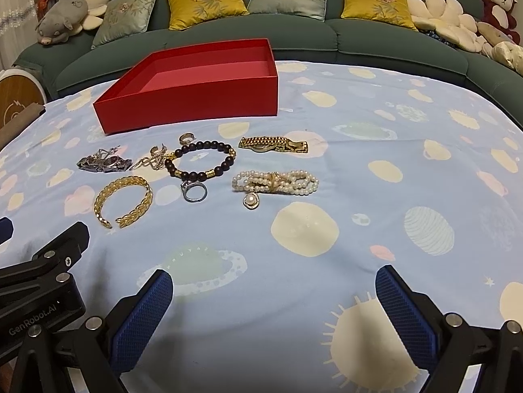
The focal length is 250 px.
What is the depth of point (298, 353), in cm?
11.5
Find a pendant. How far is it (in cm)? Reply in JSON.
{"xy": [251, 201], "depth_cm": 19.0}
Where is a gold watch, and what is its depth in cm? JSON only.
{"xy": [274, 144], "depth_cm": 23.7}
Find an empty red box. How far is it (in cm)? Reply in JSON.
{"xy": [190, 107], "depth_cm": 27.0}
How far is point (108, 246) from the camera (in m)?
0.162
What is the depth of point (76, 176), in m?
0.224
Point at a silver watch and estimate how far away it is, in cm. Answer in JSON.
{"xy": [104, 163], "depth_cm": 23.1}
